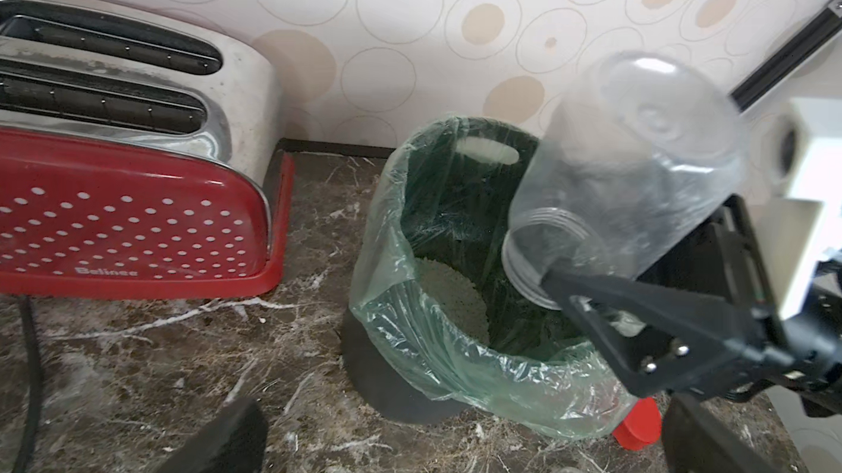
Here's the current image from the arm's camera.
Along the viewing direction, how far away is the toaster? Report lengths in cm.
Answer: 26.3 cm from the camera.
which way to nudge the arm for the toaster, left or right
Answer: left
